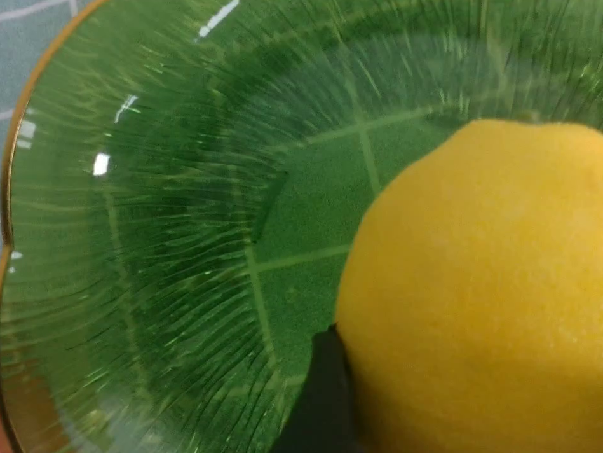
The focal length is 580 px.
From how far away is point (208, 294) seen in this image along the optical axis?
0.658 feet

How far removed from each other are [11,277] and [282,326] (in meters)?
0.09

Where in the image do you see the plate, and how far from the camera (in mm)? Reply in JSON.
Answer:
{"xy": [45, 207], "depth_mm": 180}

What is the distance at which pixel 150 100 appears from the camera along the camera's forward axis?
191 mm

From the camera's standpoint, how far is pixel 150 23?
18.0 cm

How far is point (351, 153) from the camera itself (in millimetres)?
200

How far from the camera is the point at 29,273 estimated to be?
0.577 ft

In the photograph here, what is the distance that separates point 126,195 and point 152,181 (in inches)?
0.41

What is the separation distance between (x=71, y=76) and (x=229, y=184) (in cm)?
6.1

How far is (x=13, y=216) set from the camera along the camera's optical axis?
175 millimetres

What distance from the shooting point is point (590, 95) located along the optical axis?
18.9cm

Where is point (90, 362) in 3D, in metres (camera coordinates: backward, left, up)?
(-0.185, 0.069, -0.044)

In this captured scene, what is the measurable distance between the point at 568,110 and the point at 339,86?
7.4 centimetres

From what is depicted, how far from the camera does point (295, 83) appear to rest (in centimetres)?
20.0

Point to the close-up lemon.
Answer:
(502, 284)

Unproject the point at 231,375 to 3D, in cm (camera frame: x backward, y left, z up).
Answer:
(-19.6, 2.4, -5.1)
